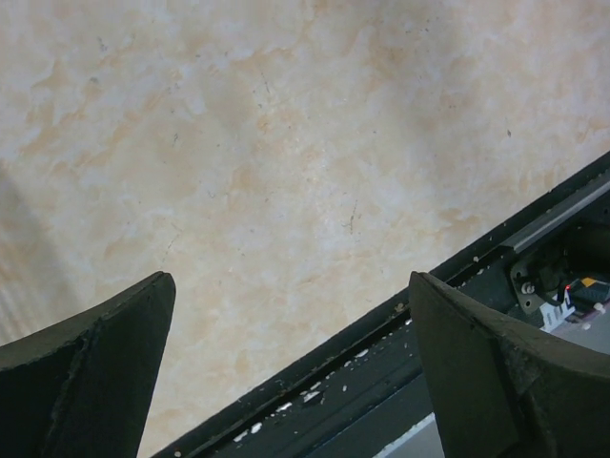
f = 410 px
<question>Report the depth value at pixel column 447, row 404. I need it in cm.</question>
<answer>roughly 11.3 cm</answer>
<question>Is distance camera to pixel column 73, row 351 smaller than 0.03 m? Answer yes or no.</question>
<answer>no</answer>
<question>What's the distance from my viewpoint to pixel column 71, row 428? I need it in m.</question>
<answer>roughly 0.079 m</answer>
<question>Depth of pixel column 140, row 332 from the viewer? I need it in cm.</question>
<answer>roughly 11.4 cm</answer>
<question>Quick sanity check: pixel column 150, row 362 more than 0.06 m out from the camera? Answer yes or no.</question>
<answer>yes</answer>
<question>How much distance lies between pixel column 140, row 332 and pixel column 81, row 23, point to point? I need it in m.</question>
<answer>roughly 0.267 m</answer>
